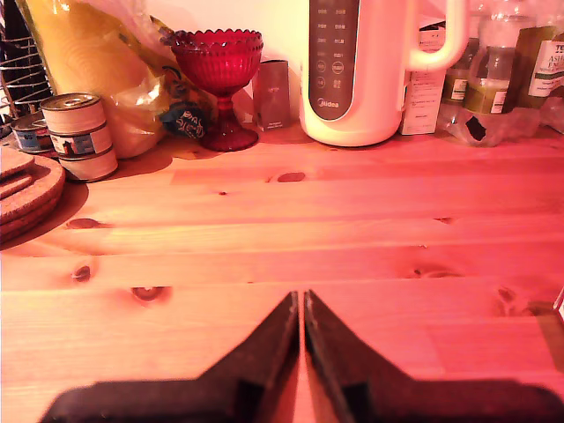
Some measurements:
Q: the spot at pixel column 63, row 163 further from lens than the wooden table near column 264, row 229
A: Yes.
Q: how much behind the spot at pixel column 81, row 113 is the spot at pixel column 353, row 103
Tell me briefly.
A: by 3.3 inches
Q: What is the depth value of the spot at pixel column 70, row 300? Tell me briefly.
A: Estimated at 13.2 inches.
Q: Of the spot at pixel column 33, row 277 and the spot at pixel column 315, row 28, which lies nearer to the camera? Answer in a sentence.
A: Pretty sure it's the spot at pixel column 33, row 277.
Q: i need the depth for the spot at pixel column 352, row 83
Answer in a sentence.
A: The spot at pixel column 352, row 83 sits about 21.1 inches away.
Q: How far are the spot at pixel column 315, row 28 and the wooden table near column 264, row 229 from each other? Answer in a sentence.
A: It's about 11.1 inches.
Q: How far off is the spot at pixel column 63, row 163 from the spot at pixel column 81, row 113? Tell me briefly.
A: Best guess: 2.9 inches.
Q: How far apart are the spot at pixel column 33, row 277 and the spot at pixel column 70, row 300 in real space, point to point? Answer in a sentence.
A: It's about 2.2 inches.
